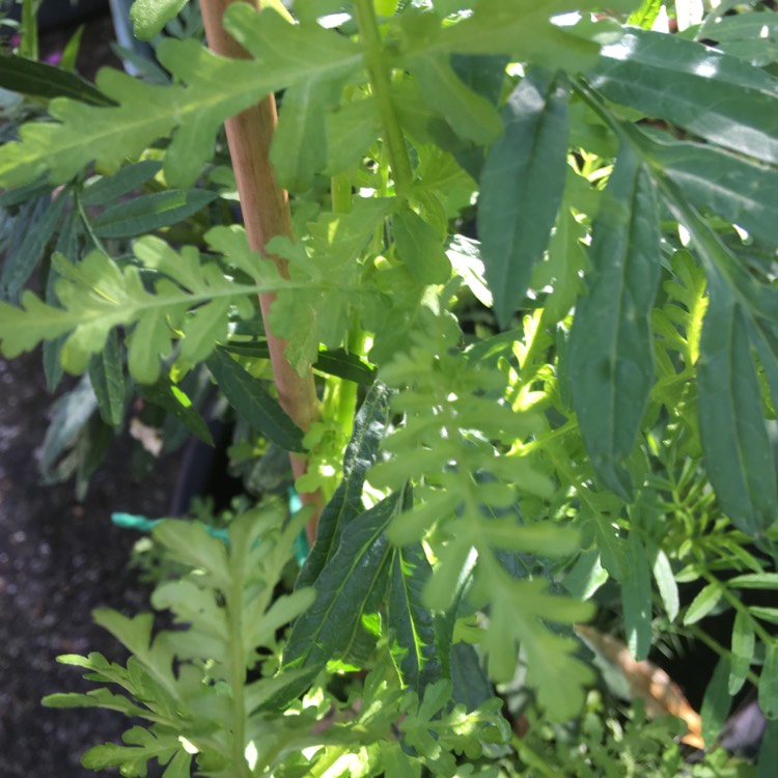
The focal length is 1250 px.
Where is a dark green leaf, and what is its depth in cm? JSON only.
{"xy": [617, 326], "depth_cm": 29.2}
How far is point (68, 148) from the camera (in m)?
0.285
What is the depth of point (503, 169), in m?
0.288
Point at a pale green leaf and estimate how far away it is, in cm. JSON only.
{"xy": [637, 599], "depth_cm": 45.0}
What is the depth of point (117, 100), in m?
0.284
